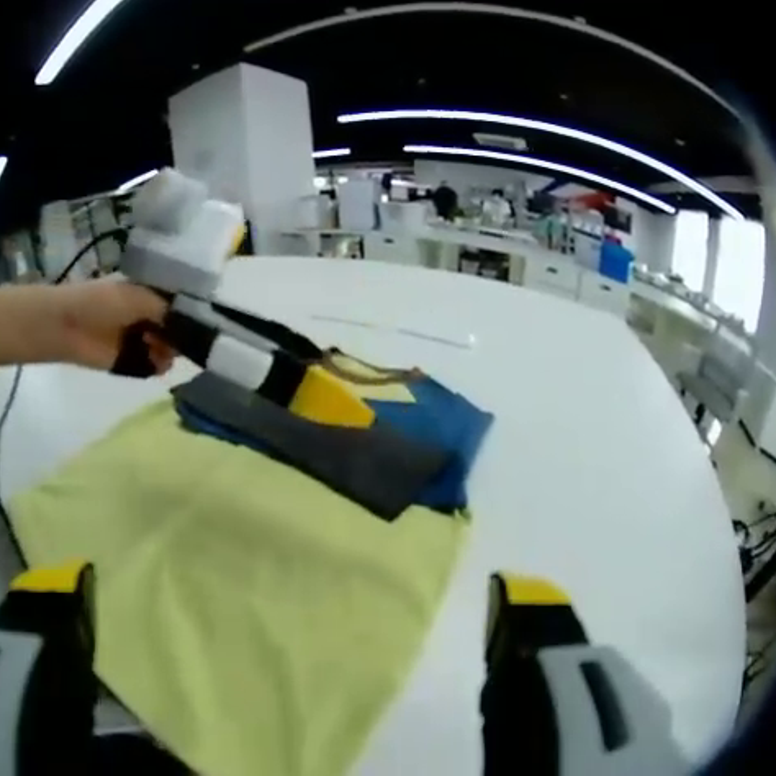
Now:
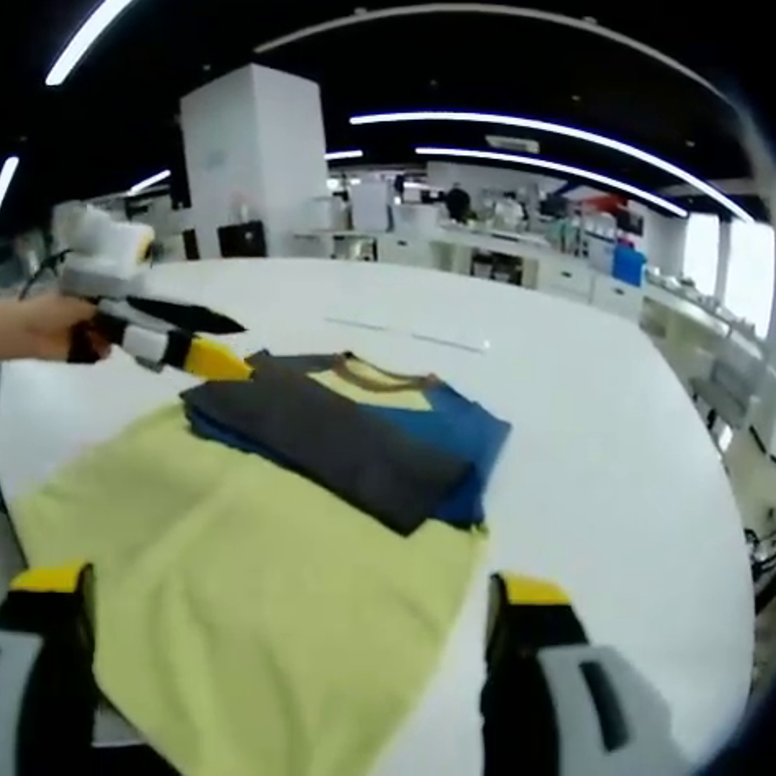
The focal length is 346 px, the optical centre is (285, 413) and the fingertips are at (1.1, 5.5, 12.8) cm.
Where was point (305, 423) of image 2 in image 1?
[292, 415]
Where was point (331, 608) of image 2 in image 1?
[320, 592]
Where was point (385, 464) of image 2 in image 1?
[371, 453]
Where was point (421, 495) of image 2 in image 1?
[406, 482]
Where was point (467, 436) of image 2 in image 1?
[450, 426]
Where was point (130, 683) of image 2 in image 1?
[129, 675]
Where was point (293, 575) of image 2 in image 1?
[283, 562]
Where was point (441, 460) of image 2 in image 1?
[424, 450]
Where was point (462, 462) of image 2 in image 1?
[445, 451]
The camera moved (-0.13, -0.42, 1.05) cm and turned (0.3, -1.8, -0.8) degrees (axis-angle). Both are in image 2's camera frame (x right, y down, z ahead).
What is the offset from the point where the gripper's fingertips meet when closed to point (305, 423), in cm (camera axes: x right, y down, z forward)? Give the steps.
In image 1: (292, 415)
Lens distortion: small
Without the rotation = (292, 415) rotated by (-0.3, 1.8, 0.8) degrees = (303, 417)
Shift in y = 417 - 423 = -6 px, too small to triangulate
Depth by eye ~ 33.5 cm
Right of the camera = (x - centre x) * depth / focal length = (305 - 285) * 33.5 / 346 = 1.9 cm
Down from the camera = (y - centre y) * depth / focal length = (423 - 413) * 33.5 / 346 = 1.0 cm
Offset = (right, down, depth) - fingertips = (1.9, 1.0, 33.5) - (1.1, 5.5, 12.8) = (0.8, -4.5, 20.7) cm
Is that point where the fingertips would close? no
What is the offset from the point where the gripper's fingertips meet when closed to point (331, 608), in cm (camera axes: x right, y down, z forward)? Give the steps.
In image 1: (320, 592)
Lens distortion: too large to triangulate
Depth by eye ~ 18.3 cm
Right of the camera ~ 2.7 cm
Down from the camera ~ 11.7 cm
Offset = (right, down, depth) - fingertips = (2.7, 11.7, 18.3) - (1.1, 5.5, 12.8) = (1.6, 6.2, 5.5) cm
Is that point where the fingertips would close? no
